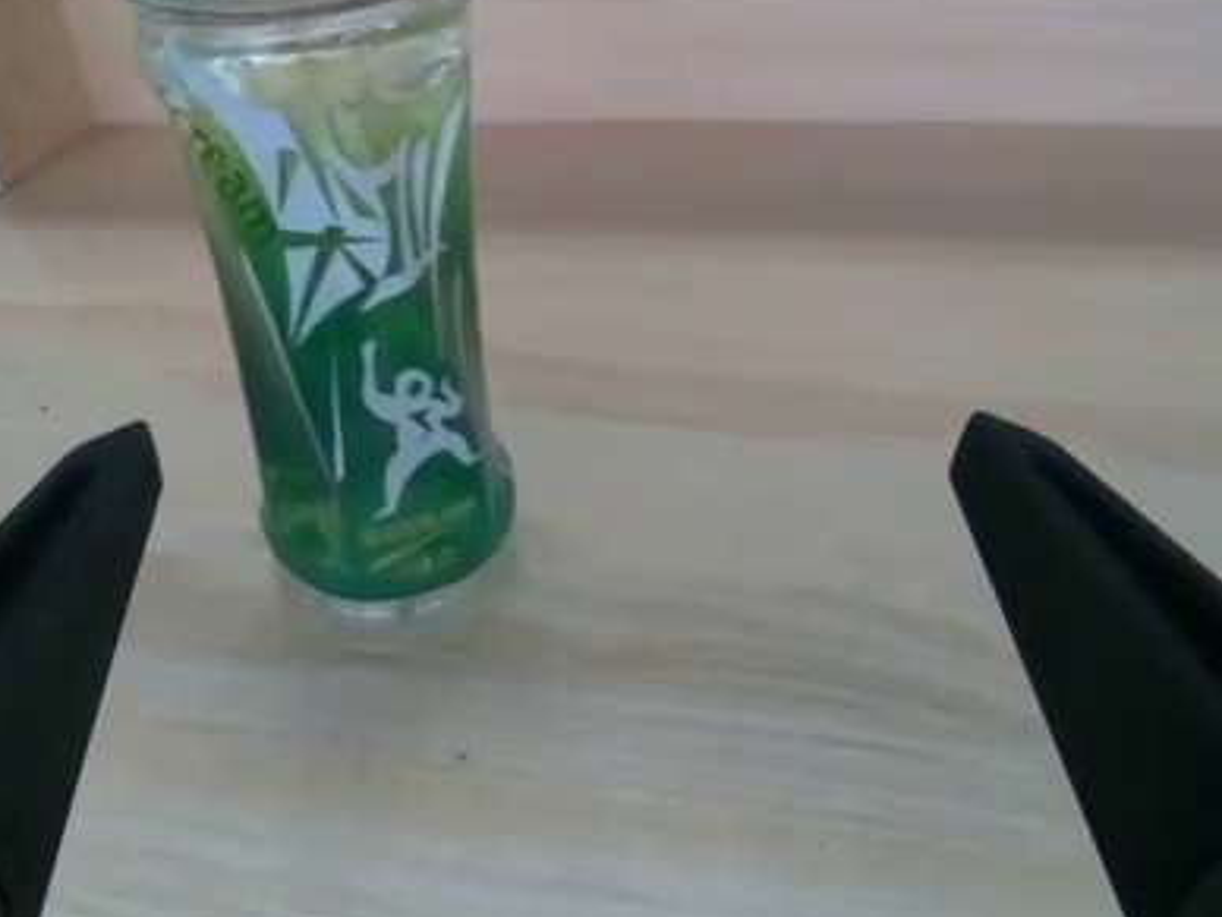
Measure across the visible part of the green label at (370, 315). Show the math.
Actual size ≈ 5.3 cm
Endpoints: (232, 331), (473, 304)
Apparent size = √((473 − 232)² + (331 − 304)²) = 243 px
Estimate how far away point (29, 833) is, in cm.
8.5
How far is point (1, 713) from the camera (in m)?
0.080
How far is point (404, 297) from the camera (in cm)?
21.6
